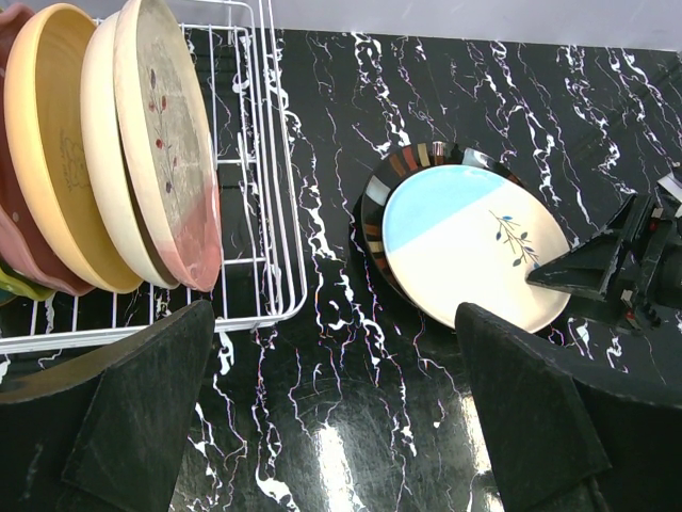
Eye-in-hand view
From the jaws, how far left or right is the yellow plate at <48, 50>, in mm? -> left 166 millimetres
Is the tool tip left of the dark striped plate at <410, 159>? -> yes
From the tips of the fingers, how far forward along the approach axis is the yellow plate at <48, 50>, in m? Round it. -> around 0.16 metres
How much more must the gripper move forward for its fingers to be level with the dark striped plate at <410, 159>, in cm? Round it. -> around 31 centimetres
